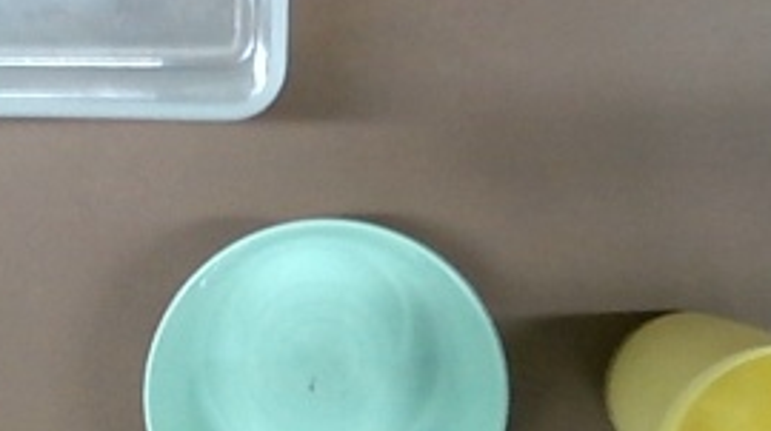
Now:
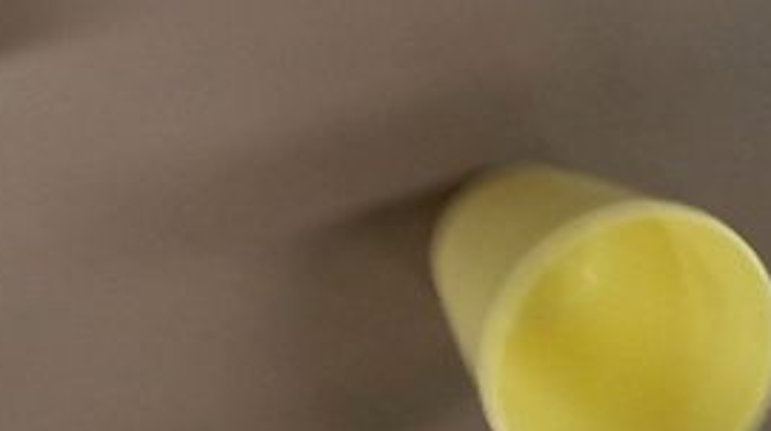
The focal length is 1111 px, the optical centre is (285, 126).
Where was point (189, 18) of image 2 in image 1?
[464, 124]
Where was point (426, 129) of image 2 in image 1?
[630, 260]
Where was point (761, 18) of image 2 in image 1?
out of view
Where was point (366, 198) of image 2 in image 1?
[568, 304]
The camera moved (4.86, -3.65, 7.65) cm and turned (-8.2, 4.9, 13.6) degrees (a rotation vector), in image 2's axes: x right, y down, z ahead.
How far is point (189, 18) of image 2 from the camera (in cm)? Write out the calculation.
In image 1: (464, 124)
Lens distortion: small
Corrected for the turn = (464, 124) rotated by (8.2, -4.9, -13.6) degrees = (346, -65)
Disparity in x = 346 − 189 = 157 px
Pixels from centre = 346 − 285 = 61 px
Depth = (focal length × move right − pixels from centre × move ahead) / disparity = (1111 × 4.86 − 61 × 7.65) / 157 = (5399.46 − 466.65) / 157 = 4932.81 / 157 = 31.4 cm
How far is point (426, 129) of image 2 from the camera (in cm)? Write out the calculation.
In image 1: (630, 260)
Lens distortion: small
Corrected for the turn = (630, 260) rotated by (8.2, -4.9, -13.6) degrees = (531, 29)
Disparity in x = 531 − 426 = 105 px
Pixels from centre = 531 − 285 = 246 px
Depth = (focal length × move right − pixels from centre × move ahead) / disparity = (1111 × 4.86 − 246 × 7.65) / 105 = (5399.46 − 1881.9) / 105 = 3517.56 / 105 = 33.5 cm
